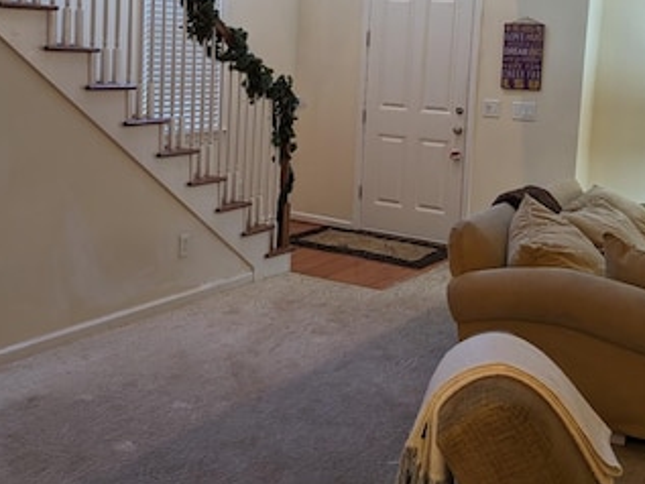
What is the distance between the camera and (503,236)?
11.9 feet

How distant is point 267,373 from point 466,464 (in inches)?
101

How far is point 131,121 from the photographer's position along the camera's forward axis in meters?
4.26

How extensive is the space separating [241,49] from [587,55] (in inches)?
94.1

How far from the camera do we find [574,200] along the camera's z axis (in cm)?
444

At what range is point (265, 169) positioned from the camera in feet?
17.6

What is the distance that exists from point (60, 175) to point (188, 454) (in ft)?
4.97

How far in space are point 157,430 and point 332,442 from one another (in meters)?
0.66

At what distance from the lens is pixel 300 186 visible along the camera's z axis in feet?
23.5

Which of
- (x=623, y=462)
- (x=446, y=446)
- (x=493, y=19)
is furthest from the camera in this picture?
(x=493, y=19)

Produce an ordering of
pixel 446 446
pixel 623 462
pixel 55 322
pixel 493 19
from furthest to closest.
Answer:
pixel 493 19
pixel 55 322
pixel 623 462
pixel 446 446

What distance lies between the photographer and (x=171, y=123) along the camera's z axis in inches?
181

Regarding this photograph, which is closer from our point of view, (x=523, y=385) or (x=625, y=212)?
(x=523, y=385)

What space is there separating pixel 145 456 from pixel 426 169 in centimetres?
384

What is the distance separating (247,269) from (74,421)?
203cm

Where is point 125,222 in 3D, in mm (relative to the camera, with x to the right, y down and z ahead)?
(-994, -103, 4399)

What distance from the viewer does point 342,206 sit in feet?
22.9

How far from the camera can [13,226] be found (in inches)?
151

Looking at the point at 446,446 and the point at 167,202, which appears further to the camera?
the point at 167,202

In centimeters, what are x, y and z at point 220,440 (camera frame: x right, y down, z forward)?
(-37, 72, 330)

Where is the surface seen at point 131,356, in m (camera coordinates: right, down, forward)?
(-0.88, 0.52, 4.07)

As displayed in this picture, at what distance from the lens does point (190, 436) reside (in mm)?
3322
